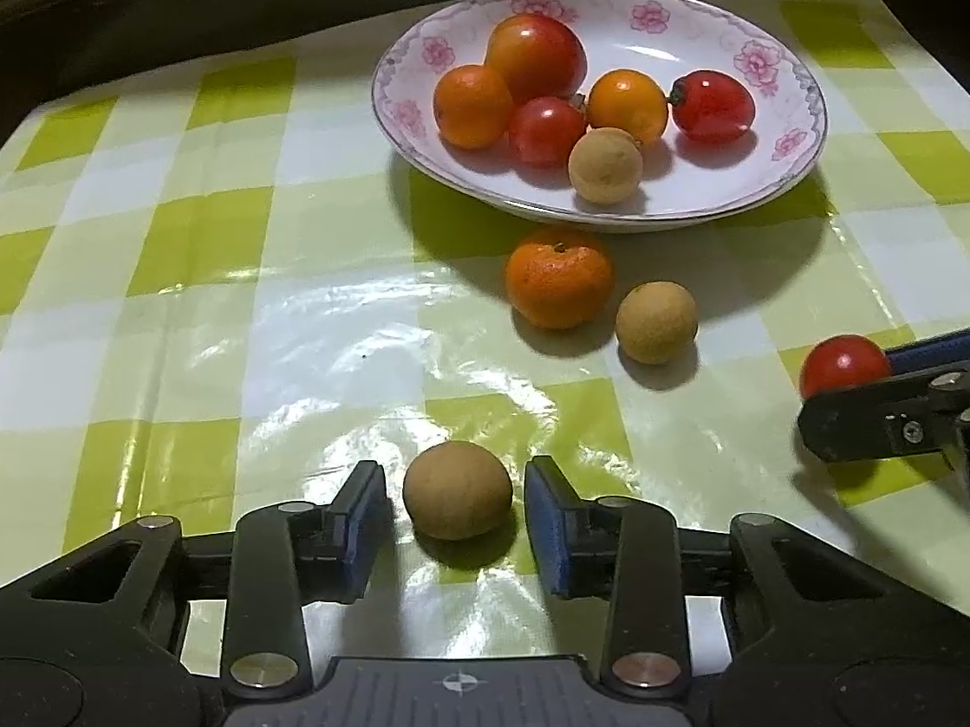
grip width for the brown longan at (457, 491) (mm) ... 26
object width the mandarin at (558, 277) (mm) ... 33
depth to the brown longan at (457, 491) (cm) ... 15.0
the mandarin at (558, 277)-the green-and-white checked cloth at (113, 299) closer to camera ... mandarin
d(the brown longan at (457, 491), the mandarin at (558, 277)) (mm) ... 71
